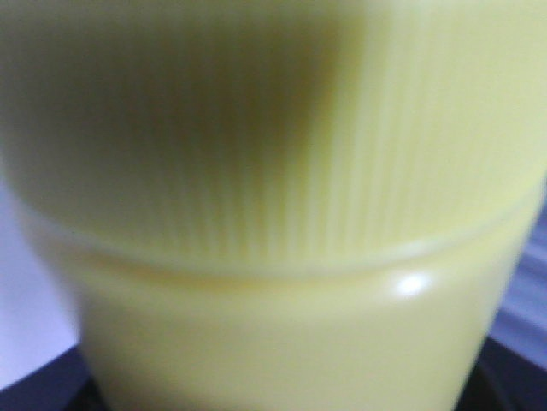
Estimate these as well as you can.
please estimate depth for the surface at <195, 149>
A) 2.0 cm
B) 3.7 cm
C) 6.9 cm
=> C) 6.9 cm
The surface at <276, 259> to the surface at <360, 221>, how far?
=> 2.0 cm
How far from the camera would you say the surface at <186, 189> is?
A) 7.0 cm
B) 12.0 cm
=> A) 7.0 cm
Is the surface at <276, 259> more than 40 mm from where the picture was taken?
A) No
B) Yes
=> B) Yes
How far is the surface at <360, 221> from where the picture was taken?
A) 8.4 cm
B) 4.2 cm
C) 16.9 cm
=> A) 8.4 cm
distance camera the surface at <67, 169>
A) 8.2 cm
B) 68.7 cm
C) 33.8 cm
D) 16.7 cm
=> A) 8.2 cm
